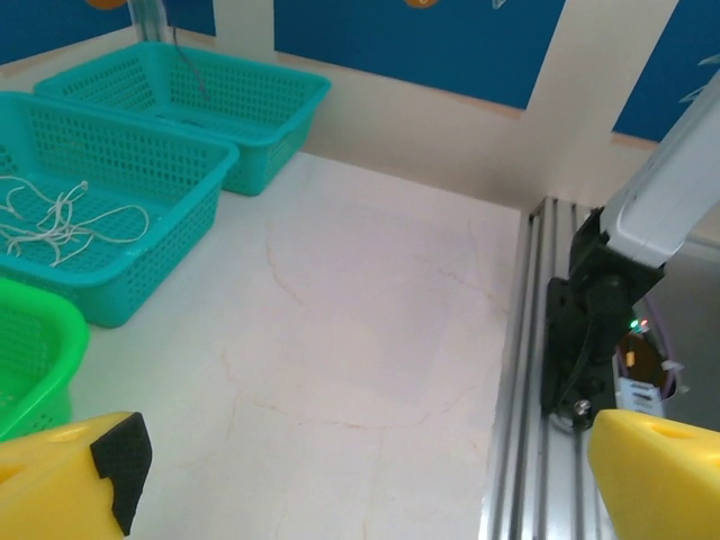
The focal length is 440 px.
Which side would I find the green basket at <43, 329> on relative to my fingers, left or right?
left
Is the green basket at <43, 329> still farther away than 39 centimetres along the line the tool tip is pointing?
no
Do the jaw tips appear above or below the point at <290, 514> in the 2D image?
above
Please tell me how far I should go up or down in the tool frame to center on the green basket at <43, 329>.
11.7 centimetres down
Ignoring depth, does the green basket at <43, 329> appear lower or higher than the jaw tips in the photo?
higher
